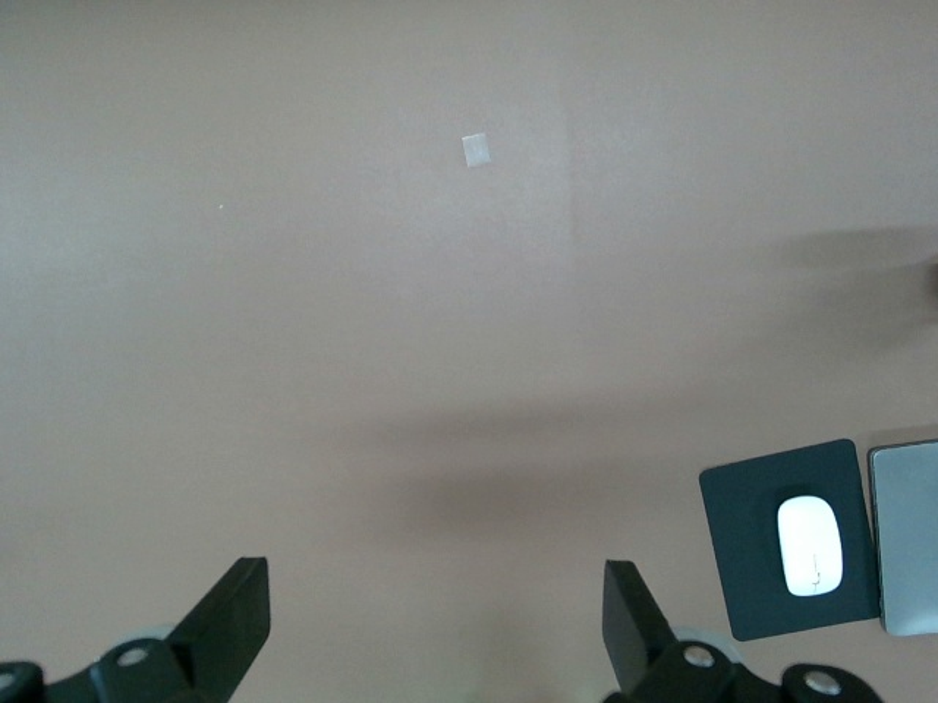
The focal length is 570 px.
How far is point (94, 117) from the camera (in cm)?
60.1
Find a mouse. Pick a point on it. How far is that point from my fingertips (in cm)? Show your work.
Where the fingertips would meet: at (438, 572), depth ~ 16.4 cm
Mouse: at (809, 533), depth ~ 58.8 cm
Forward = object depth - fingertip depth = 58.8 - 16.4 = 42.4 cm
Right of the fingertips ~ 36.1 cm
Down from the fingertips ~ 12.2 cm
Distance = sqrt(forward**2 + right**2 + down**2) = sqrt(42.4**2 + 36.1**2 + 12.2**2) = 57.0 cm
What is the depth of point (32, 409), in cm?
65.9
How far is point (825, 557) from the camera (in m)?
0.590
